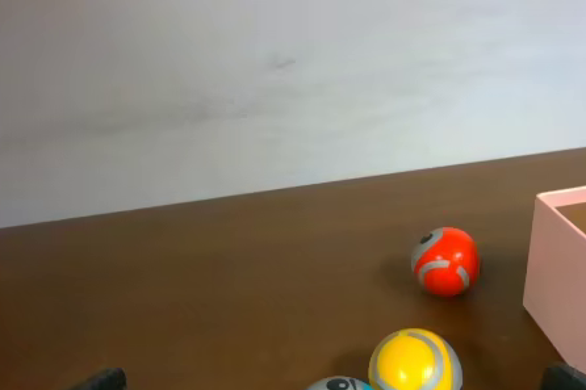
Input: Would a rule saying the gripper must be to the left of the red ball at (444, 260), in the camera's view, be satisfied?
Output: yes
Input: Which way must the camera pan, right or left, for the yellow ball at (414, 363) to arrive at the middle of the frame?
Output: right
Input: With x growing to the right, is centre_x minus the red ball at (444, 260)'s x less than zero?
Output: yes
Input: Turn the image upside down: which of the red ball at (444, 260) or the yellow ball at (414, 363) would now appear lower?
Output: the red ball
